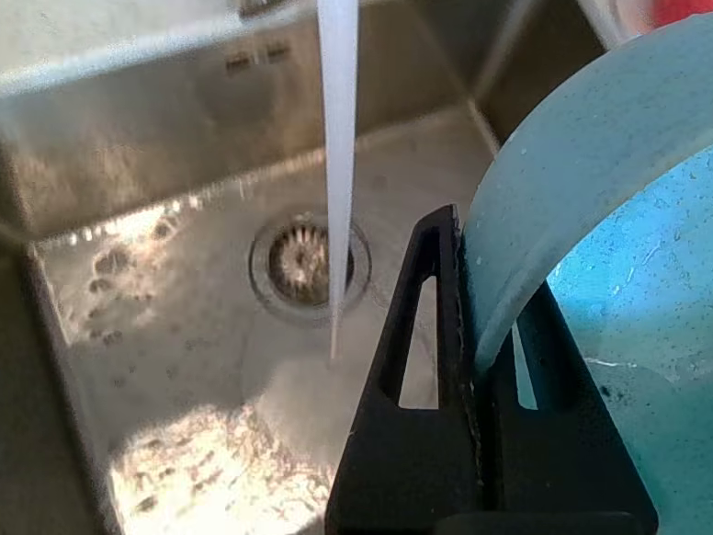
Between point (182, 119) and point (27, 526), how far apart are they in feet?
0.984

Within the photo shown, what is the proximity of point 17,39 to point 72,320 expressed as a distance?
254 mm

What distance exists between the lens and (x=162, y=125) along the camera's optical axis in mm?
473

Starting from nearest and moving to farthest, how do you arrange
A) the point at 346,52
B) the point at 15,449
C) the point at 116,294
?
the point at 346,52, the point at 15,449, the point at 116,294

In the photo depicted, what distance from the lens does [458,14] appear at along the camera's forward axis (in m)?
0.491

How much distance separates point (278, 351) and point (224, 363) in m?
0.049

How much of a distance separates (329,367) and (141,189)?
9.14 inches

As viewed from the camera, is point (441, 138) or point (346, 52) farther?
point (441, 138)

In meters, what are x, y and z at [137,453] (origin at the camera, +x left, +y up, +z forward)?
(0.185, -0.159, 0.526)

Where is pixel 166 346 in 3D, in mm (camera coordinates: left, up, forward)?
(169, -70, 552)

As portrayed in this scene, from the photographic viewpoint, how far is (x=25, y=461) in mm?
426

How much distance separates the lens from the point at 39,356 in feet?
1.681

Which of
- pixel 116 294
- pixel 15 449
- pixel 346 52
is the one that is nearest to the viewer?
pixel 346 52

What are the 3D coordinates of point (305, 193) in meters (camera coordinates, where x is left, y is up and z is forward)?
(0.049, 0.074, 0.600)

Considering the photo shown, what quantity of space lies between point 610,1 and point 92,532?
1.907 feet

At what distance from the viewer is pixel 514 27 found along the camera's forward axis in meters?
0.532

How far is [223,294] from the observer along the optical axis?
568mm

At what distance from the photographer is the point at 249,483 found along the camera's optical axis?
525 millimetres

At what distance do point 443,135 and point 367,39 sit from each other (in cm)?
18.5

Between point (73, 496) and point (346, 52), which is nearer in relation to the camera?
point (346, 52)

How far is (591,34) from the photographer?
1.522 feet

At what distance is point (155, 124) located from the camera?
0.470 metres
